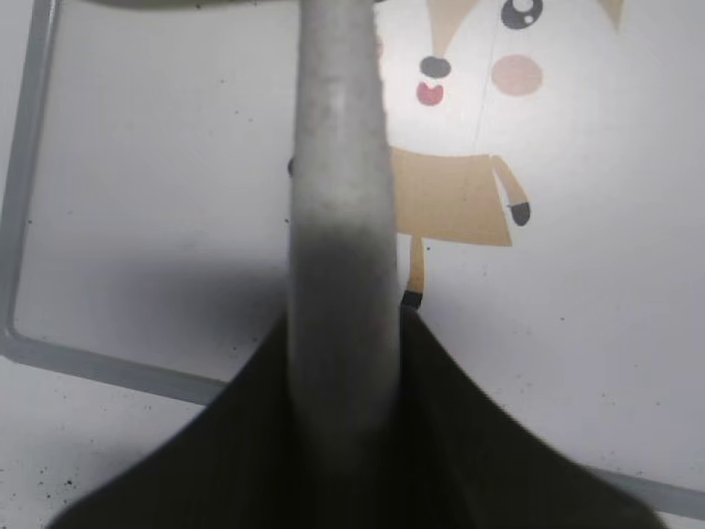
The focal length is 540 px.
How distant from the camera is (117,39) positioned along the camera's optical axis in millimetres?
148

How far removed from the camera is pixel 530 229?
144 millimetres

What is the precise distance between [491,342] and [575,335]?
0.072ft

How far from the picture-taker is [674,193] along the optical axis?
5.50 inches

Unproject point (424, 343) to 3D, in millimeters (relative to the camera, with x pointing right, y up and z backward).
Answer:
(13, -19, -102)

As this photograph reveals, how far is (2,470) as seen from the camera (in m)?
0.17

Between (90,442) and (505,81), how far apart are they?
0.16 metres

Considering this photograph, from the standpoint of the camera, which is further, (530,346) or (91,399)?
(91,399)

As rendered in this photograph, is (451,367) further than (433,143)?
No

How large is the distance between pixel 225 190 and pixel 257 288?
0.03m

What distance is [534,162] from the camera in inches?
5.58

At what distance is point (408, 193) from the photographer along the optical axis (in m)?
0.14

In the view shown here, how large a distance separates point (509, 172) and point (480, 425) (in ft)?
0.28

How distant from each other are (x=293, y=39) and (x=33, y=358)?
12.0 centimetres

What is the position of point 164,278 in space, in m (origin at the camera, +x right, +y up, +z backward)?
(-0.054, -0.010, -0.155)

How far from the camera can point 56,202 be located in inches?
6.12

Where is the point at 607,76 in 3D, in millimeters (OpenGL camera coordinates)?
(64, 42, -138)

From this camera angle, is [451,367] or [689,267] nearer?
[451,367]

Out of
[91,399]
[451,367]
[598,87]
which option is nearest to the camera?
[451,367]

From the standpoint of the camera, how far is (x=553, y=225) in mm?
143

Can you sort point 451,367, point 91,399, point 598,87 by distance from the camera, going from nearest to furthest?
point 451,367 < point 598,87 < point 91,399

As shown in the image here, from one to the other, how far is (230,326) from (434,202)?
67 millimetres

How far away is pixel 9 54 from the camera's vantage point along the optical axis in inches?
6.17
